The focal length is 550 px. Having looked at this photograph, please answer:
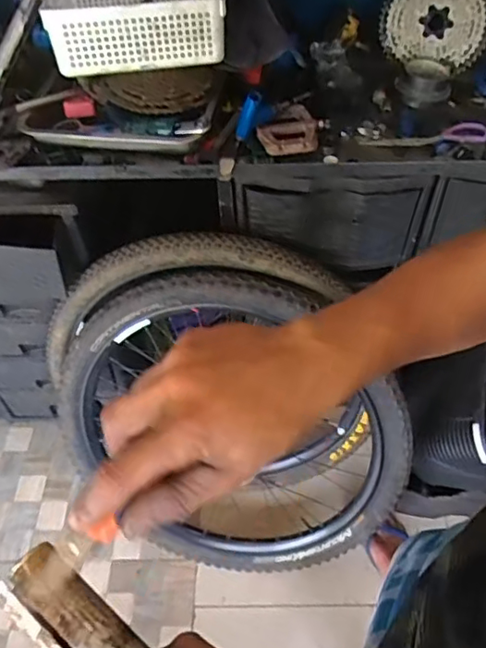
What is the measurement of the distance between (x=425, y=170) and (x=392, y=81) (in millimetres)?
223

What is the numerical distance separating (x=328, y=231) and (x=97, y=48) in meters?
0.49

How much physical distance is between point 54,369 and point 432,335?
98.5cm

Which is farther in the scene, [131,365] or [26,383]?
[26,383]

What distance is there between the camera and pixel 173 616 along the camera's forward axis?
131.1 cm

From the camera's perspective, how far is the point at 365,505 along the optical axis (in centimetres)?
116.6

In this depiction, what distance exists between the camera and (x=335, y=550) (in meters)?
1.23

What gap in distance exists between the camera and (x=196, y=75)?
84.7 cm

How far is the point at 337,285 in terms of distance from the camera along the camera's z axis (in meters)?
1.02

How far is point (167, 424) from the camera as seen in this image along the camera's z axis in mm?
303

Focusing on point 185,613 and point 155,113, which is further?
point 185,613

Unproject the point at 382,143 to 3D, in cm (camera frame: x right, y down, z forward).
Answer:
(23.6, -30.5, 89.6)

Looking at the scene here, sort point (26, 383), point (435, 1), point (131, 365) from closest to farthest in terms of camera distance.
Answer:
point (435, 1), point (131, 365), point (26, 383)

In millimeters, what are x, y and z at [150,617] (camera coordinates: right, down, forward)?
(-200, 632, 1305)

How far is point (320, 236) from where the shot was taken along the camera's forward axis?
39.59 inches

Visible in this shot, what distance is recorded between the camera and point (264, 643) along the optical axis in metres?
1.28

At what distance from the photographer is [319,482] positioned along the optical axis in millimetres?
1197

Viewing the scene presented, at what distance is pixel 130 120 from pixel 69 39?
15.1 cm

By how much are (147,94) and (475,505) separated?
1.10m

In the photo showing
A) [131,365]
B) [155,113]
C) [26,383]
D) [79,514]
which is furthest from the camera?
[26,383]

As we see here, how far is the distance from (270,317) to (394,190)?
313 mm

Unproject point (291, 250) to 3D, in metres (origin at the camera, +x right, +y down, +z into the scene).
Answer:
(0.093, -0.142, 1.046)

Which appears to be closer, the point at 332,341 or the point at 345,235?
the point at 332,341
